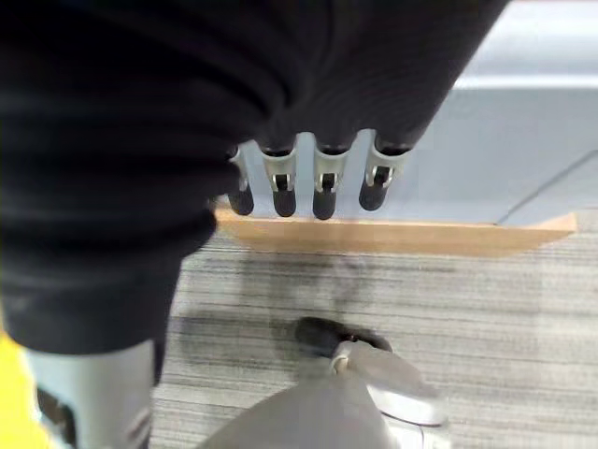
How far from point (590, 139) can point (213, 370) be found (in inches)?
24.49

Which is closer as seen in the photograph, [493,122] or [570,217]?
[493,122]

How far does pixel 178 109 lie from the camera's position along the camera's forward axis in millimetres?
51

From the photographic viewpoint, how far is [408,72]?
6.9 centimetres

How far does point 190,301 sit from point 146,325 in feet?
1.998

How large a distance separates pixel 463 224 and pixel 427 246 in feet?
0.479

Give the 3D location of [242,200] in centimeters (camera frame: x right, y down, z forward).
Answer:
(-2.9, -2.6, 20.0)

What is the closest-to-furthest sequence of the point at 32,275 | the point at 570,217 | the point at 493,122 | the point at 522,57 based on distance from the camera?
the point at 32,275 < the point at 522,57 < the point at 493,122 < the point at 570,217

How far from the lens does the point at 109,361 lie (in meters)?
0.058

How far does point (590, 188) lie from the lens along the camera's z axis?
24.2cm

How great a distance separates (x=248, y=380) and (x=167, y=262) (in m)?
0.584

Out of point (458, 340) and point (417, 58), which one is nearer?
point (417, 58)

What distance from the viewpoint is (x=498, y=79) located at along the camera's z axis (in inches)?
5.19

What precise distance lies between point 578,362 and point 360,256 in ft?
1.364

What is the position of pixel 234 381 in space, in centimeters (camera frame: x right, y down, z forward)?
(-9.7, 28.0, 58.1)

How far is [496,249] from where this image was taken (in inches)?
19.45

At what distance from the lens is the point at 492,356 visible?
1.752 ft

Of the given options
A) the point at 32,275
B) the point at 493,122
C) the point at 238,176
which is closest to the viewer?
the point at 32,275

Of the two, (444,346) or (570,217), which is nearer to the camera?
(570,217)

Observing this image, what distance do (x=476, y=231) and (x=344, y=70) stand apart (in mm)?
421

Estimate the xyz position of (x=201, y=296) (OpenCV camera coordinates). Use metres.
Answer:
(-0.178, 0.125, 0.633)

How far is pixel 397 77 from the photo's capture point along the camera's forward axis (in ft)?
0.229

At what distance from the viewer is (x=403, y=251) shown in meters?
0.577
